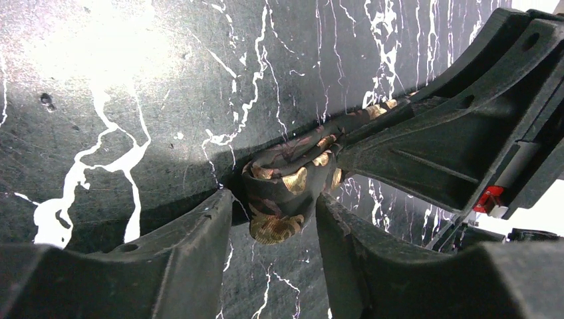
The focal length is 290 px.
nearest to cam (the surface at (461, 238)|the surface at (437, 38)) ... The surface at (437, 38)
nearest to cam (the surface at (342, 43)|the surface at (290, 108)) ... The surface at (290, 108)
nearest to cam (the surface at (425, 78)|the surface at (314, 98)) ... The surface at (314, 98)
the surface at (378, 177) z-depth ... 0.179 m
range the surface at (425, 78) to the surface at (290, 108) ... 0.212 m
the surface at (437, 38) → the surface at (314, 98) length ... 0.224 m
measured distance the surface at (342, 43) to the surface at (461, 238) ... 0.409 m
